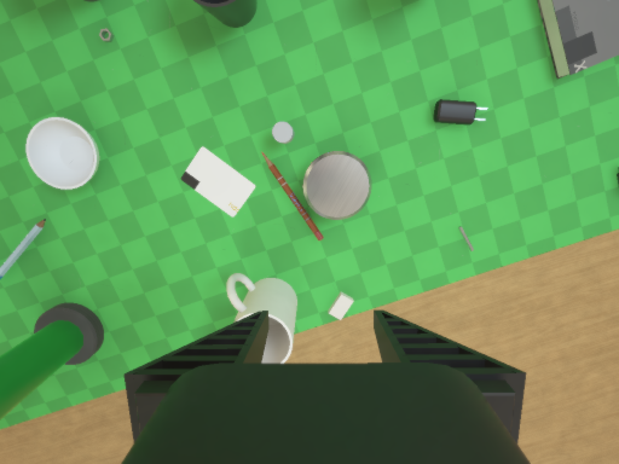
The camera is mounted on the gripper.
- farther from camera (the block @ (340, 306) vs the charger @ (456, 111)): the block
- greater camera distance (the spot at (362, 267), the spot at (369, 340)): the spot at (369, 340)
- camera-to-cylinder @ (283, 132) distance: 42 cm
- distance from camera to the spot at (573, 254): 144 cm
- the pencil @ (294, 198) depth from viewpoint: 46 cm
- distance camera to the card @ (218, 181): 46 cm
